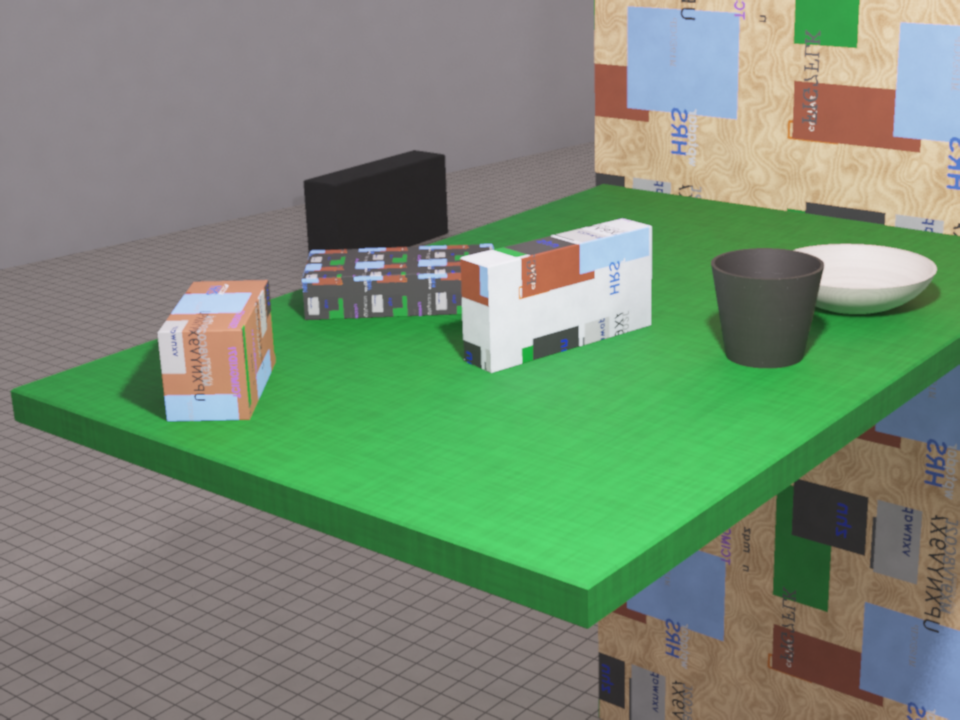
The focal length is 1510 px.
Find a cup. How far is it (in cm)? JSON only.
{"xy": [766, 305], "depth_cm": 118.9}
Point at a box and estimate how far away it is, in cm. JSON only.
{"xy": [217, 351], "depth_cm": 113.0}
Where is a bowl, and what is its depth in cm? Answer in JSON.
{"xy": [868, 274], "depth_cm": 140.8}
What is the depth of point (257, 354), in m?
1.186
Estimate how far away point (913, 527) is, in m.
1.704
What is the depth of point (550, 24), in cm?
552.3
